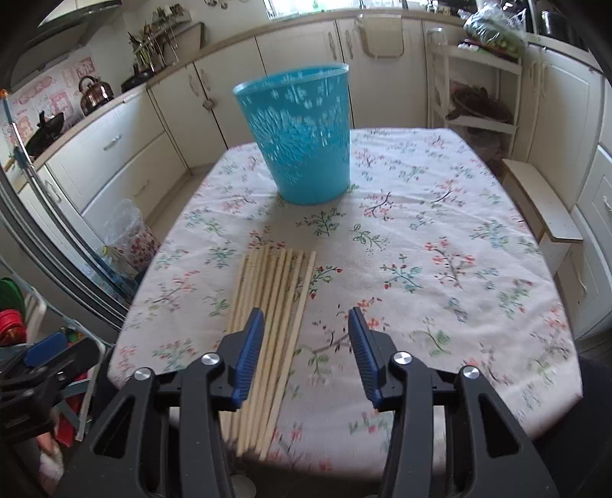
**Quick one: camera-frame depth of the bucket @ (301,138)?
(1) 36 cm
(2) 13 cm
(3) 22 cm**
3

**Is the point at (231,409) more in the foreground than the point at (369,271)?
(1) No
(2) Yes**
2

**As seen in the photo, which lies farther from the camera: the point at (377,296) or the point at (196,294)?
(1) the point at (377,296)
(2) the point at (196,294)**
2

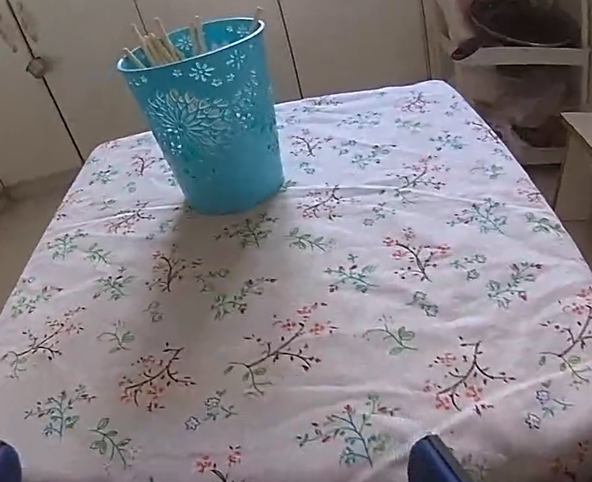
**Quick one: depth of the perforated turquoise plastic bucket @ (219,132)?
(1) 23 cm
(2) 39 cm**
2

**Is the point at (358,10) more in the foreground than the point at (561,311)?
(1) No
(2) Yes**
1

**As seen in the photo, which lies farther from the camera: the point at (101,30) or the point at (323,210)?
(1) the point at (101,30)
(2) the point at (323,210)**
1

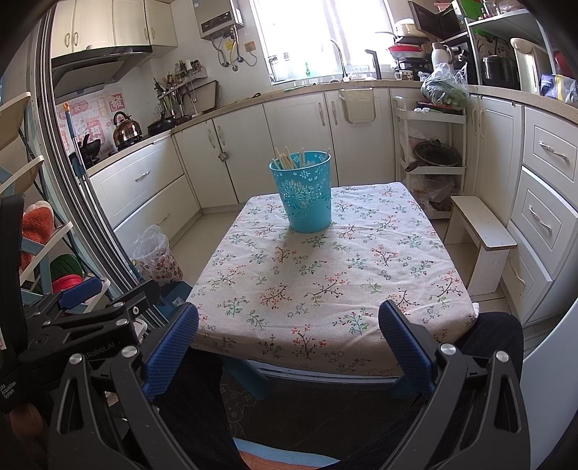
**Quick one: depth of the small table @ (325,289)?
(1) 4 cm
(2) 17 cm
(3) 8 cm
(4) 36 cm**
4

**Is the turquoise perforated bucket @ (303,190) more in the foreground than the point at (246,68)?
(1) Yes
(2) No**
1

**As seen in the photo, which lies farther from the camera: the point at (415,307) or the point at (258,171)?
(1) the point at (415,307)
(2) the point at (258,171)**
2

